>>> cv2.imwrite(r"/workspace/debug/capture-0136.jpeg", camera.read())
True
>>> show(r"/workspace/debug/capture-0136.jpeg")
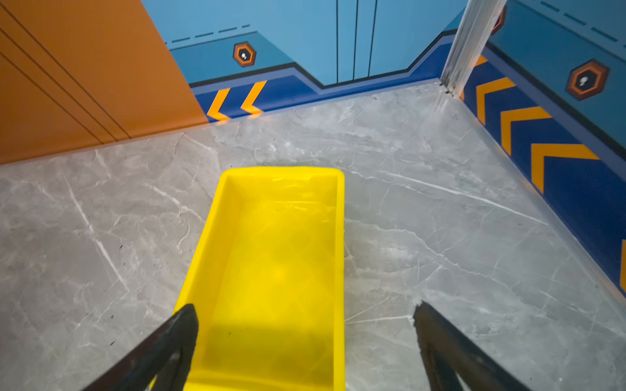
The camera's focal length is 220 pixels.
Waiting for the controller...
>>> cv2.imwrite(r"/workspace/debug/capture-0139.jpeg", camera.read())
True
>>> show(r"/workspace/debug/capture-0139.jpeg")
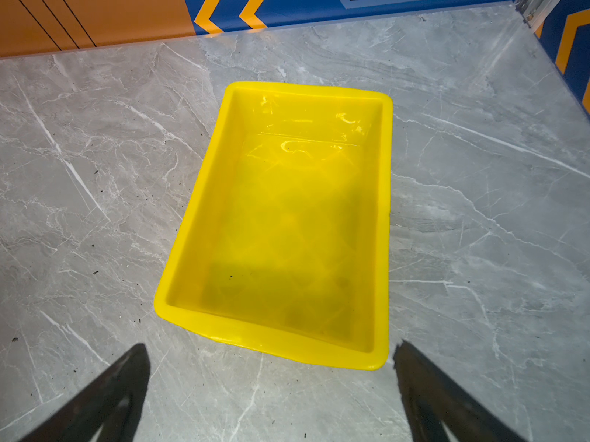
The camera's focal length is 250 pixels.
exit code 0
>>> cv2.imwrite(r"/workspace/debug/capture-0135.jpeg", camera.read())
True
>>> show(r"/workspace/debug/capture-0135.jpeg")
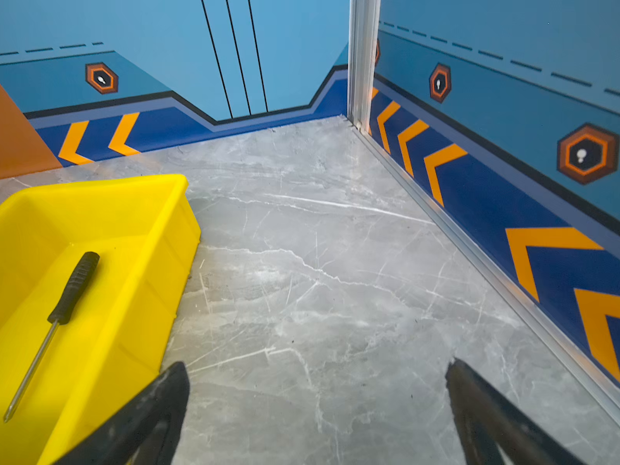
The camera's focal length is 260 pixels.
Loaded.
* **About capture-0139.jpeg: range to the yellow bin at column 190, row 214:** 21.8 centimeters
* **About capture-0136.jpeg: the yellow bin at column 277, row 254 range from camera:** 31.9 centimeters
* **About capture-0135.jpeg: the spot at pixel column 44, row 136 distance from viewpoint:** 46.8 centimeters
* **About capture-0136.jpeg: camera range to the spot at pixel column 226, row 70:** 45.5 centimeters
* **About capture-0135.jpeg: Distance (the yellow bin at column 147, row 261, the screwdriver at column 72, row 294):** 12.3 centimeters
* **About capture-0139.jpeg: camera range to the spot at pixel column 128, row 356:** 8.1 centimeters
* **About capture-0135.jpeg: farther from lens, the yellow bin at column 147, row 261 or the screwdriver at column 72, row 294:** The screwdriver
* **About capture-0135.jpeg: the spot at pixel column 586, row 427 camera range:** 17.0 centimeters
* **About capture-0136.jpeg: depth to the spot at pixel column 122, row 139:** 55.1 centimeters
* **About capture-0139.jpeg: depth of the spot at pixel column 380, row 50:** 39.5 centimeters
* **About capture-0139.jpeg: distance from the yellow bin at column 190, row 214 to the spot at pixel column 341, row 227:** 16.2 centimeters
